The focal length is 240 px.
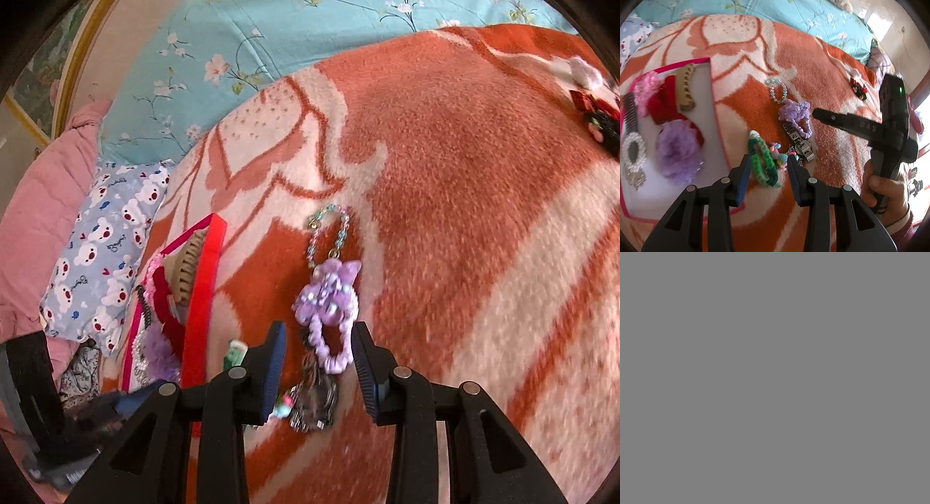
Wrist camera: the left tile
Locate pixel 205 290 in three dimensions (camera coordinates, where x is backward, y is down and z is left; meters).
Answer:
(-0.256, 0.028, 0.127)

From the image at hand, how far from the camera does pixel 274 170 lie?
12.39 inches

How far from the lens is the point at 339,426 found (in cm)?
12.8

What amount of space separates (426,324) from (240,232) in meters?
0.245

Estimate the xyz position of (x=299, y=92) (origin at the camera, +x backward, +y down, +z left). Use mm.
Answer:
(-314, -282, 25)

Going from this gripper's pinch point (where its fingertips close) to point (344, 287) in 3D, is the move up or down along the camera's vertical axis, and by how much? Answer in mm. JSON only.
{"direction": "up", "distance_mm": 22}

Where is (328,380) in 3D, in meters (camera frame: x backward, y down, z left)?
(-0.150, 0.078, -0.010)

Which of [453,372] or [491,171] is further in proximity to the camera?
[491,171]

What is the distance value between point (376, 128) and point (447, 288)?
205 mm

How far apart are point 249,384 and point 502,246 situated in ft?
0.501

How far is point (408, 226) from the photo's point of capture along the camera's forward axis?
0.171 m

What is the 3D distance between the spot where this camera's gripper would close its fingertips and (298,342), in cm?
7.0

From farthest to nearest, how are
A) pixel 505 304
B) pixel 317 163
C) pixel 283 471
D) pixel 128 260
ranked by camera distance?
pixel 128 260 → pixel 317 163 → pixel 283 471 → pixel 505 304

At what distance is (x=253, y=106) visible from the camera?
0.357 m

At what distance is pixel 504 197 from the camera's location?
12.2 centimetres

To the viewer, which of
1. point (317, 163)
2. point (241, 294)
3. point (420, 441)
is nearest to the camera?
point (420, 441)

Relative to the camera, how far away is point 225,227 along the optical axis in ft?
1.062

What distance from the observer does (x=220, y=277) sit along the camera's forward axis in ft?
0.900

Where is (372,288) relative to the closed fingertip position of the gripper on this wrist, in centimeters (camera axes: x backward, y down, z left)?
(-4.1, -2.1, -4.0)

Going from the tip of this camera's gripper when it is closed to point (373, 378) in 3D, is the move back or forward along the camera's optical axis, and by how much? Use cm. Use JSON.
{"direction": "back", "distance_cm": 5.3}

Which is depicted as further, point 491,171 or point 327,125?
point 327,125

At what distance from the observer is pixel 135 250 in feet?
1.604

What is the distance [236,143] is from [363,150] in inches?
10.75

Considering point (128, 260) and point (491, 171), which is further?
point (128, 260)

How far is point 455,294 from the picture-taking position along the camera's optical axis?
123 mm

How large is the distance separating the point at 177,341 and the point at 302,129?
0.334 metres

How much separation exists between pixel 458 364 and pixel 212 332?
23.5cm
